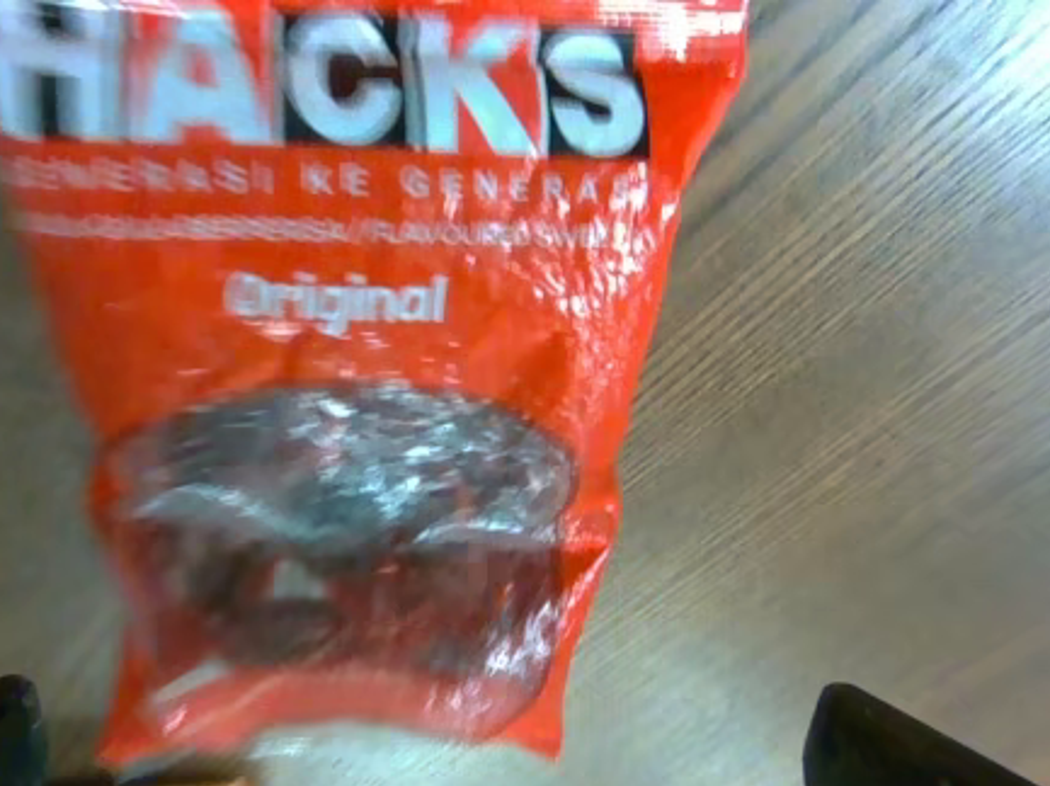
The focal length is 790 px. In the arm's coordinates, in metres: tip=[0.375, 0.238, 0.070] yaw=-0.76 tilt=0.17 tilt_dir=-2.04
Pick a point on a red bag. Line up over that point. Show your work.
Red bag: pixel (345, 192)
Going straight down, the gripper lands at: (410, 504)
Offset right in the image ≈ -0.009 m
Offset up in the image ≈ 0.048 m
Image right, in the arm's axes = (cos(yaw), sin(yaw)) = (cos(-0.76), sin(-0.76)) = (0.725, -0.689)
Image up, in the arm's axes = (-sin(yaw), cos(yaw)) = (0.689, 0.725)
Move = offset right · image right + offset up · image up = -0.009 · (0.725, -0.689) + 0.048 · (0.689, 0.725) = (0.027, 0.041) m
New position = tip + move = (0.375, 0.238) + (0.027, 0.041) = (0.402, 0.279) m
Length of the move = √(0.027² + 0.041²) = 0.049 m
Lined up to begin with (within 0.02 m)? 0.049 ≥ 0.02, so no
